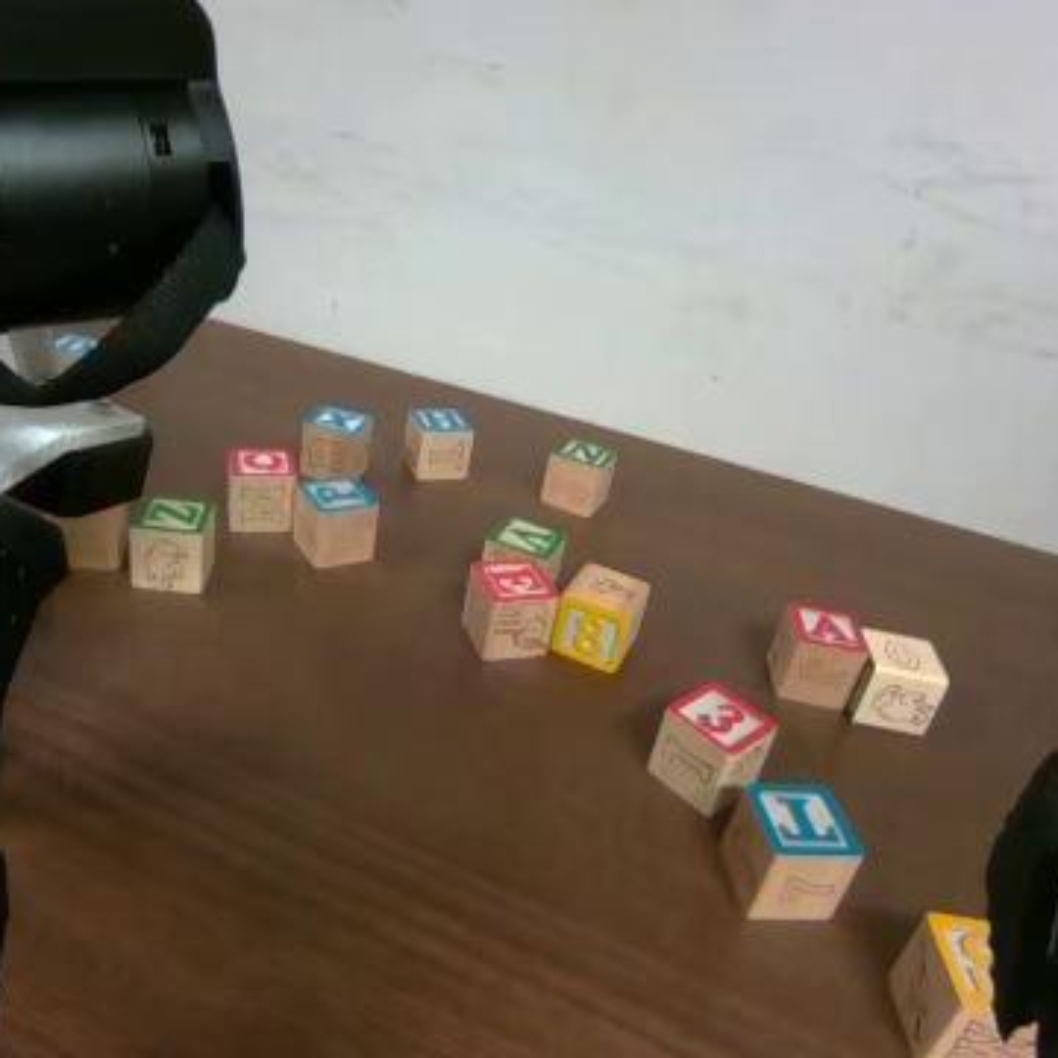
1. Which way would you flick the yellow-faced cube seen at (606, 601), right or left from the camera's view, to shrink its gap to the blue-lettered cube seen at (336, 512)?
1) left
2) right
1
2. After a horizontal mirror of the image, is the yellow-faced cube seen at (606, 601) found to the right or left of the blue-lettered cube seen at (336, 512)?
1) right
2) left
2
